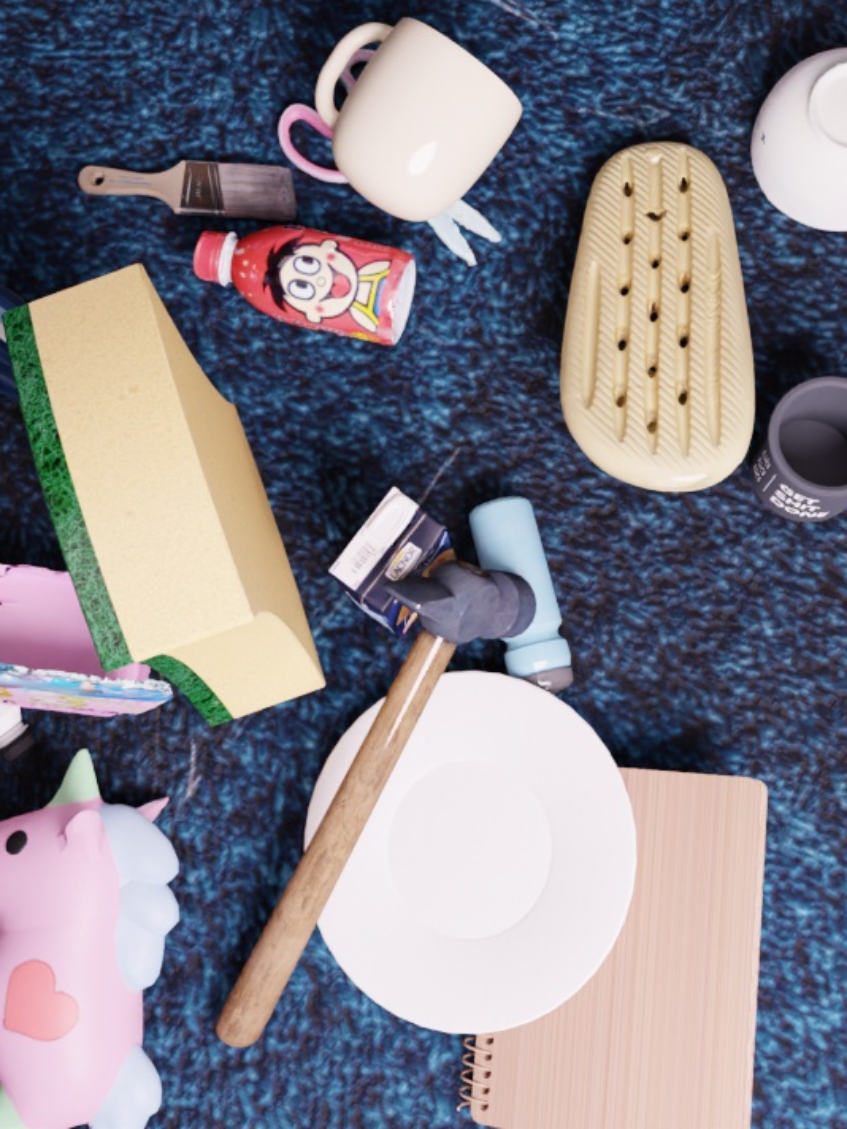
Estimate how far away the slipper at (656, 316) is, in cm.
89.7
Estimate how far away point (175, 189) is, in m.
0.965
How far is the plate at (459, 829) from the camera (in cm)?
86.0
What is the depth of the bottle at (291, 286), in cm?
92.7
